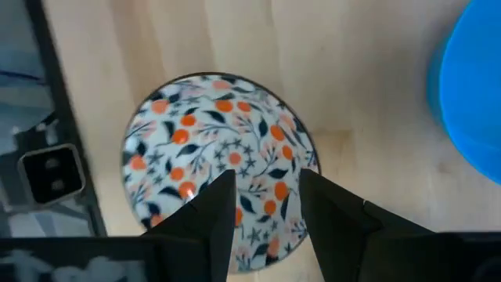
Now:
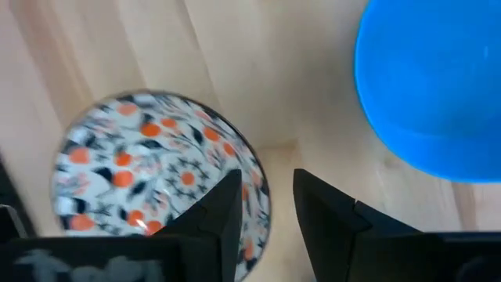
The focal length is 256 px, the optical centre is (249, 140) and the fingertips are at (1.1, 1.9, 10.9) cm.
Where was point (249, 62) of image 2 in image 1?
[318, 47]
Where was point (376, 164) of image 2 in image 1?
[429, 166]
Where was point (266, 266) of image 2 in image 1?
[300, 257]
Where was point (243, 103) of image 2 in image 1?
[305, 88]
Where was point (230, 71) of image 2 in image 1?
[299, 56]
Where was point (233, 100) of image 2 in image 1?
[297, 84]
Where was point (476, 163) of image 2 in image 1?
out of view
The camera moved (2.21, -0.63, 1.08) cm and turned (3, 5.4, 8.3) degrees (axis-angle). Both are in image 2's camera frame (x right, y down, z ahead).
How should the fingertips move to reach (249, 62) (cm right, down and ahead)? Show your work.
Match in image 1: (318, 47)
Lens distortion: small
Corrected for the turn = (318, 47) rotated by (-3, -5.4, -8.3) degrees = (279, 56)
Parallax in x = 279 - 249 = 30 px
Pixels from centre = 279 - 249 = 30 px
Depth = (focal length * move right - pixels from centre * move ahead) / parallax = (256 * 2.21 - 30 * 1.08) / 30 = (565.76 - 32.4) / 30 = 533.36 / 30 = 17.8 cm
Right of the camera = (x - centre x) * depth / focal length = (249 - 249) * 17.8 / 256 = 0.0 cm
Down from the camera = (y - centre y) * depth / focal length = (62 - 140) * 17.8 / 256 = -5.4 cm
Offset = (right, down, depth) - fingertips = (0.0, -5.4, 17.8) - (1.1, 1.9, 10.9) = (-1.1, -7.3, 6.9) cm
Between the fingers? no
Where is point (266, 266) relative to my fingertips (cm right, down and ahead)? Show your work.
Match in image 1: (300, 257)
Lens distortion: small
Corrected for the turn = (300, 257) rotated by (-3, -5.4, -8.3) degrees = (294, 264)
Parallax in x = 294 - 266 = 28 px
Pixels from centre = 294 - 249 = 45 px
Depth = (focal length * move right - pixels from centre * move ahead) / parallax = (256 * 2.21 - 45 * 1.08) / 28 = (565.76 - 48.6) / 28 = 517.16 / 28 = 18.5 cm
Right of the camera = (x - centre x) * depth / focal length = (266 - 249) * 18.5 / 256 = 1.2 cm
Down from the camera = (y - centre y) * depth / focal length = (266 - 140) * 18.5 / 256 = 9.1 cm
Offset = (right, down, depth) - fingertips = (1.2, 9.1, 18.5) - (1.1, 1.9, 10.9) = (0.1, 7.2, 7.6) cm
Between the fingers? no
